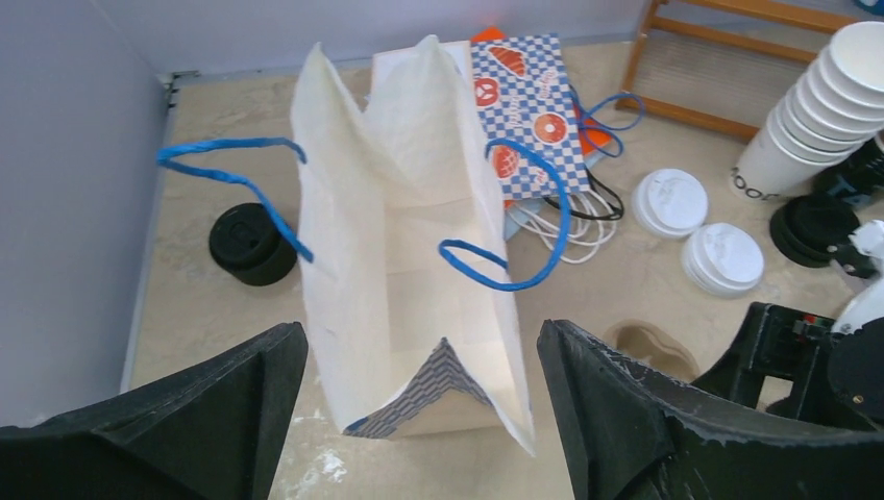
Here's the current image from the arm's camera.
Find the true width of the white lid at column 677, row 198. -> 0.078 m
